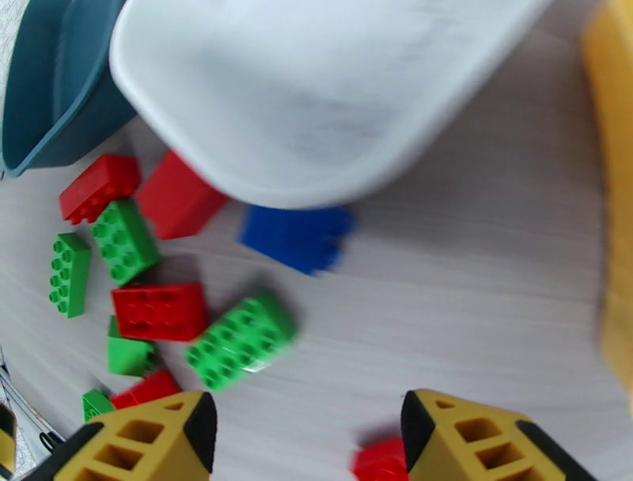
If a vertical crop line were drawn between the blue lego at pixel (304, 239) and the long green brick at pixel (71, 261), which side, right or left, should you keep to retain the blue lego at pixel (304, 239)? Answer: Right.
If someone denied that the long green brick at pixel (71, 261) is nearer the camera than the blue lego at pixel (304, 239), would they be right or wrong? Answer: Right.
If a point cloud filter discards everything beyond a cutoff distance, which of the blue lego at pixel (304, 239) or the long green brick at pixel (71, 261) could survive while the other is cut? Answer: The blue lego.
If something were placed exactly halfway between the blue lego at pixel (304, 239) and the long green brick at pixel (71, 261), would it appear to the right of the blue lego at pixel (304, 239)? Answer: No.
